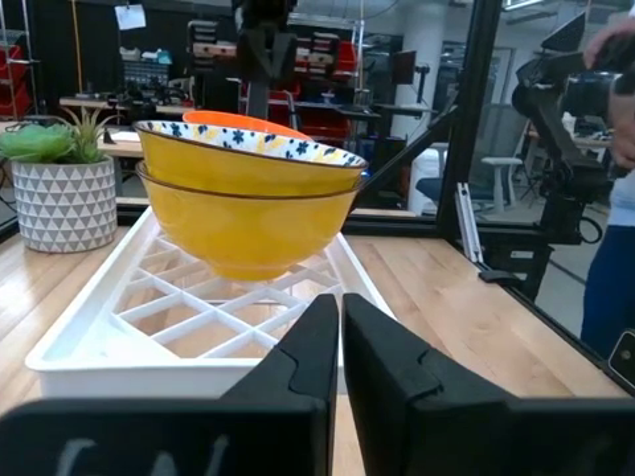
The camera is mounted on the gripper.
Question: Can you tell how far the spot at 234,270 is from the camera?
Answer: 208 mm, roughly.

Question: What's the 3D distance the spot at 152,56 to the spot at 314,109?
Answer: Estimated: 1991 mm.

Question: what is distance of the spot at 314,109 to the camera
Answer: Looks like 4678 mm.

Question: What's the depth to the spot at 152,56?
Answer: About 4855 mm from the camera.

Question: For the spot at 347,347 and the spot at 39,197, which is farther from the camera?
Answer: The spot at 39,197 lies farther out.

